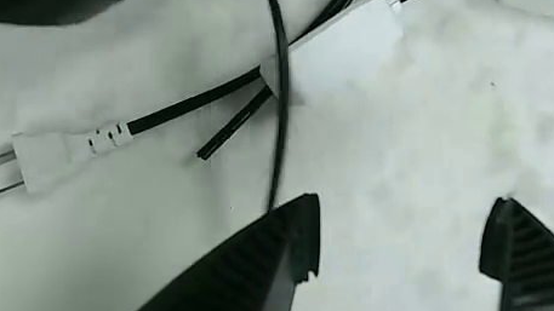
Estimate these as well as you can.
Looking at the small socket at x=341, y=45, how wide is it?
1) 0.046 m
2) 0.089 m
3) 0.173 m
4) 0.024 m
4) 0.024 m
